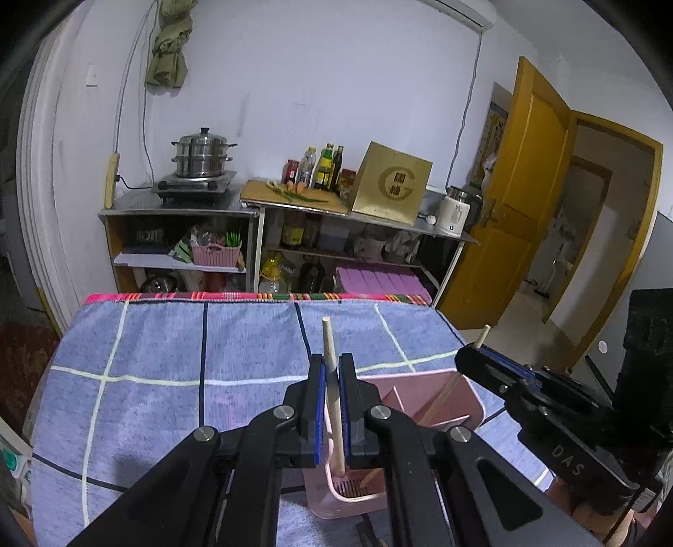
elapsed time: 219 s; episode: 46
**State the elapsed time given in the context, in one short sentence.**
The elapsed time is 219 s.

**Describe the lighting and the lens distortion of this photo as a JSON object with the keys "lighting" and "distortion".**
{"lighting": "indoor, moderately lit", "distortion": "wide-angle, with dark curved corners"}

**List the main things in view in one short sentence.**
In view are black gripper jaws, a pink holder with wooden sticks, a checked tablecloth, a metal pot, bottles, a gold box, a kettle and an open door.

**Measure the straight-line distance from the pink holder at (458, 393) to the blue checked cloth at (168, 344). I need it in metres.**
Approx. 0.39 meters

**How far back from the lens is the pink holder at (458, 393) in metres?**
Approx. 0.22 meters

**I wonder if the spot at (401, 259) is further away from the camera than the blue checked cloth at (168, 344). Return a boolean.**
True

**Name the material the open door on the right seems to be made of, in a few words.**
Yellowish-brown wood

